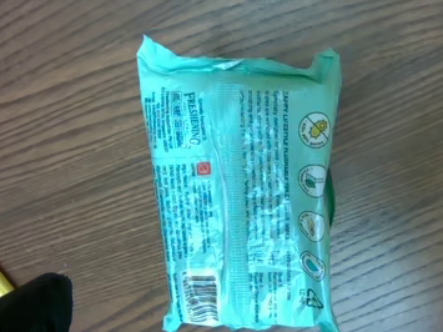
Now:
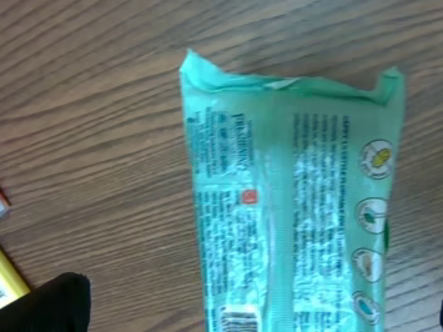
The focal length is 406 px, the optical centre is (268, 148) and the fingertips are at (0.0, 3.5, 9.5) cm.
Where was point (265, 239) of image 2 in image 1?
[219, 207]
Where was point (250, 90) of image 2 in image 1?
[200, 71]
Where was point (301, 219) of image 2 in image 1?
[251, 187]
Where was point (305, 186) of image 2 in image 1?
[252, 157]
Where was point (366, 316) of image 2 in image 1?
[313, 273]
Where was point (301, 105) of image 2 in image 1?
[246, 83]
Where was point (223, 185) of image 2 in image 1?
[180, 158]
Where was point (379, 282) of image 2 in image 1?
[322, 241]
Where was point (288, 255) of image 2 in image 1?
[241, 220]
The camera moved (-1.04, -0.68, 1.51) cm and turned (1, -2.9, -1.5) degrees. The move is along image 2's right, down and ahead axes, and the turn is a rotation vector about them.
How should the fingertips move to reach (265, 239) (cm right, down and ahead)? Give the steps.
In image 1: (219, 207)
Lens distortion: small
Corrected for the turn = (219, 207) rotated by (-1, 2.9, 1.5) degrees = (238, 213)
Parallax in x = 238 - 265 = -27 px
Pixels from centre = 238 - 268 = -30 px
Depth = (focal length * move right - pixels from centre * move ahead) / parallax = (406 * (-1.04) - (-30) * 1.51) / (-27) = (-422.24 - (-45.3)) / (-27) = -376.94 / (-27) = 14.0 cm
Right of the camera = (x - centre x) * depth / focal length = (265 - 268) * 14.0 / 406 = -0.1 cm
Down from the camera = (y - centre y) * depth / focal length = (239 - 148) * 14.0 / 406 = 3.1 cm
From the fingertips = (right, down, depth) - fingertips = (-0.1, 3.1, 14.0) - (0.0, 3.5, 9.5) = (-0.1, -0.4, 4.5) cm
Is that point where the fingertips would close? no
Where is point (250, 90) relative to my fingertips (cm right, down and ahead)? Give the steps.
In image 1: (200, 71)
Lens distortion: small
Corrected for the turn = (200, 71) rotated by (-1, 2.9, 1.5) degrees = (223, 77)
Parallax in x = 223 - 250 = -27 px
Pixels from centre = 223 - 268 = -45 px
Depth = (focal length * move right - pixels from centre * move ahead) / parallax = (406 * (-1.04) - (-45) * 1.51) / (-27) = (-422.24 - (-67.95)) / (-27) = -354.29 / (-27) = 13.1 cm
Right of the camera = (x - centre x) * depth / focal length = (250 - 268) * 13.1 / 406 = -0.6 cm
Down from the camera = (y - centre y) * depth / focal length = (90 - 148) * 13.1 / 406 = -1.9 cm
From the fingertips = (right, down, depth) - fingertips = (-0.6, -1.9, 13.1) - (0.0, 3.5, 9.5) = (-0.6, -5.4, 3.6) cm
Is that point where the fingertips would close? no
